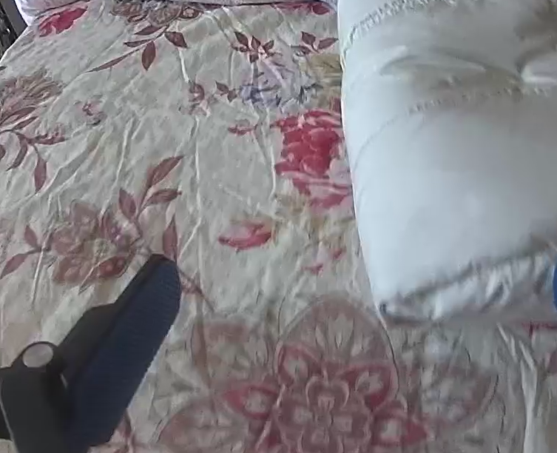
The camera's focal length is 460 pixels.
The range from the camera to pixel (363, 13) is 26.4 centimetres.
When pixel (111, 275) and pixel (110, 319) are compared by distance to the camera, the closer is pixel (110, 319).
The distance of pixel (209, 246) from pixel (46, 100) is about 24.0 centimetres.
